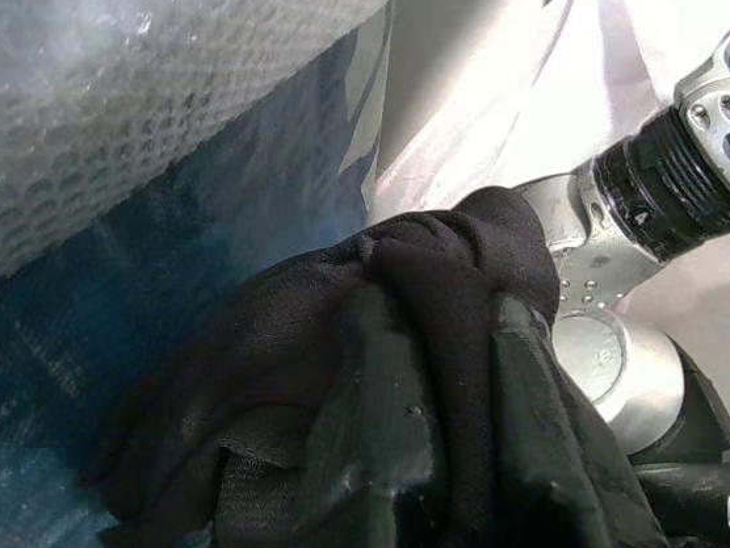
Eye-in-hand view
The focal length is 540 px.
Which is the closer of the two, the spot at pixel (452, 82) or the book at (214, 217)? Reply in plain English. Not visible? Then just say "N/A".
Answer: N/A
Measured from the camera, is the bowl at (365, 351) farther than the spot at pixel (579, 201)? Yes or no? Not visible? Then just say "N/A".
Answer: N/A
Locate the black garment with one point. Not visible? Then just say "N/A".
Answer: (292, 338)
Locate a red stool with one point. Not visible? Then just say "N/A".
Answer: N/A
